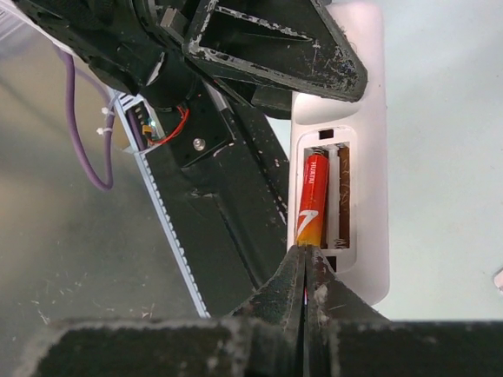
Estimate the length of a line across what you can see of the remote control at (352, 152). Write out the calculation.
Real size ≈ 4.2 cm
Edges: (290, 154), (387, 152)
Apparent size = √((387 - 290)² + (154 - 152)²) = 97 px
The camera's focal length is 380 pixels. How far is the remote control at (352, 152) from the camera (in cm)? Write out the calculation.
Distance from the camera = focal length × real size / apparent size = 380 × 4.2 / 97 = 16.5 cm
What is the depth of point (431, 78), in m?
0.387
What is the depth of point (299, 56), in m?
0.162
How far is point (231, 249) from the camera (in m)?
0.398
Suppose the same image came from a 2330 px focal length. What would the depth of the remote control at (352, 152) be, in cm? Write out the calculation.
Distance from the camera = focal length × real size / apparent size = 2330 × 4.2 / 97 = 100.9 cm
